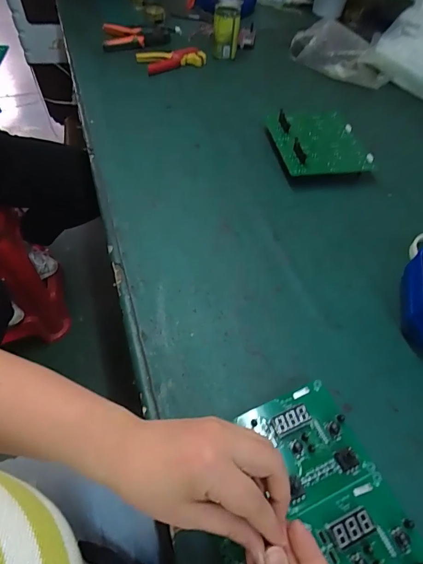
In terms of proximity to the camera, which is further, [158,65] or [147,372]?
[158,65]

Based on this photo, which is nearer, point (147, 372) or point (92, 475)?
point (92, 475)

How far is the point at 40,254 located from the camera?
1.15 metres

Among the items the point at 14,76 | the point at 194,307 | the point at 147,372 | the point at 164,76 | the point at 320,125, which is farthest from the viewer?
the point at 14,76

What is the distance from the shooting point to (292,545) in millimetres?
258

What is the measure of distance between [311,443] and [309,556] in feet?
0.40

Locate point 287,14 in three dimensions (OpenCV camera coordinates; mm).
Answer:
(242, -851, 1155)

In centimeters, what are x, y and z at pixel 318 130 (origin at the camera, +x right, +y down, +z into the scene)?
(21.1, -29.9, 71.5)

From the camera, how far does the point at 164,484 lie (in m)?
0.23

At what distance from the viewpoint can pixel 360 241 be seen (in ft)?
1.88

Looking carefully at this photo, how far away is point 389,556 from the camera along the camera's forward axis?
12.42 inches

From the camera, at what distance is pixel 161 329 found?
0.46 metres

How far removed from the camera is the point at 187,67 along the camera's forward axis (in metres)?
0.92

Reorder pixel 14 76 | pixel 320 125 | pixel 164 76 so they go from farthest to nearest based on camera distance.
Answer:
1. pixel 14 76
2. pixel 164 76
3. pixel 320 125

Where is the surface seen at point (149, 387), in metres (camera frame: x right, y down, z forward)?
(-0.072, 0.122, 0.418)

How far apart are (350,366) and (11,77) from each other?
2.47 meters

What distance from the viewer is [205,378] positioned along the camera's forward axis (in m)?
0.43

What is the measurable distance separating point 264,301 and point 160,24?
38.20 inches

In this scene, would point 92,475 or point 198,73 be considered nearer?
point 92,475

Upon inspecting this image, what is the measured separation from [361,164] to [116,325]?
0.92 metres

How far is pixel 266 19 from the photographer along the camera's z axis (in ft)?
3.76

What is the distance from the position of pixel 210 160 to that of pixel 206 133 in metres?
0.09

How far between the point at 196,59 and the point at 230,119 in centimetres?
28.6
